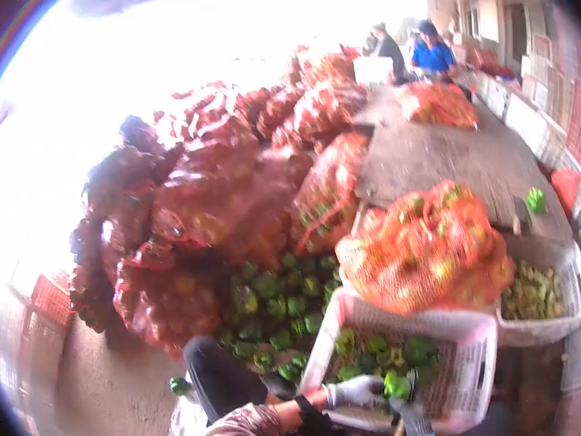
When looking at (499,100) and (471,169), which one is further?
(499,100)

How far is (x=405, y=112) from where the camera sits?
3.297 ft

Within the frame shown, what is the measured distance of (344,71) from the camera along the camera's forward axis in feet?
8.473

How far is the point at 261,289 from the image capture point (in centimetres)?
93.2

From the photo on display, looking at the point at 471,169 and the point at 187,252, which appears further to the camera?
the point at 187,252

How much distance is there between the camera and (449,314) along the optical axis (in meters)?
0.488

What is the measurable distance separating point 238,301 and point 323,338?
19.08 inches

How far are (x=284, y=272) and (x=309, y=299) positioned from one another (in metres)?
0.168

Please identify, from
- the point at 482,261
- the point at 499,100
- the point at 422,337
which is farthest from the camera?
the point at 499,100

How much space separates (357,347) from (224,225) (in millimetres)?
759

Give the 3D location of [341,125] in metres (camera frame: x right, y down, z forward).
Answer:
(0.330, -0.628, 1.394)

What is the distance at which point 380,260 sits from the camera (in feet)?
1.588

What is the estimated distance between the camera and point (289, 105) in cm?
189.3

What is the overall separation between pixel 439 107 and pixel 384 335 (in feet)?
3.728

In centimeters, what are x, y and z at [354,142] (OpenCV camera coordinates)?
(36.6, -45.3, 123.3)

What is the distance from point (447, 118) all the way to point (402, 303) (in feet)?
3.321

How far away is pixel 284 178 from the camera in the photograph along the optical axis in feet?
4.178

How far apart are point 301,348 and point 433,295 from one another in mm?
593

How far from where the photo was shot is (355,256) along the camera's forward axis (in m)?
0.523

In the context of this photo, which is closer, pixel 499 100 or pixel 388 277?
pixel 388 277

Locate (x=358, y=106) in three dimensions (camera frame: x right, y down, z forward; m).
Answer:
(0.447, -0.780, 1.357)

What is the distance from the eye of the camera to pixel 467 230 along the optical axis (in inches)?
17.16

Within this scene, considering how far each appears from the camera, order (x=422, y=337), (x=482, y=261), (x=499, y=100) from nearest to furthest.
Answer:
(x=482, y=261) → (x=422, y=337) → (x=499, y=100)
